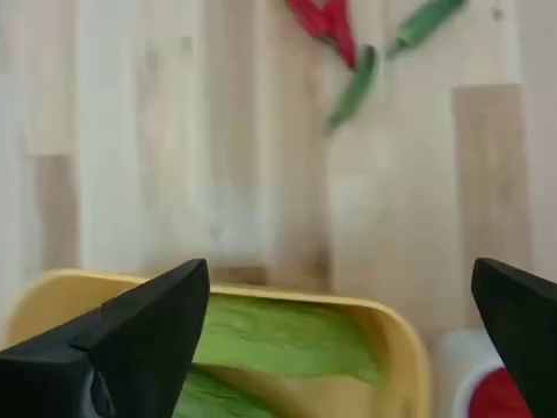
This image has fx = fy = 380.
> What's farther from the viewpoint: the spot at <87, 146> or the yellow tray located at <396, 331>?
the spot at <87, 146>
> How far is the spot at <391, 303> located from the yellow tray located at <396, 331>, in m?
roughly 0.061 m
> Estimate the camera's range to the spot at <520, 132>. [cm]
roughly 24.1 cm
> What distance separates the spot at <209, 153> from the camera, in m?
roughly 0.266 m
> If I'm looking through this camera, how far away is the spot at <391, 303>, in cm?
roughly 24.7 cm
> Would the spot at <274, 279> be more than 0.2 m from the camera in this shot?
yes
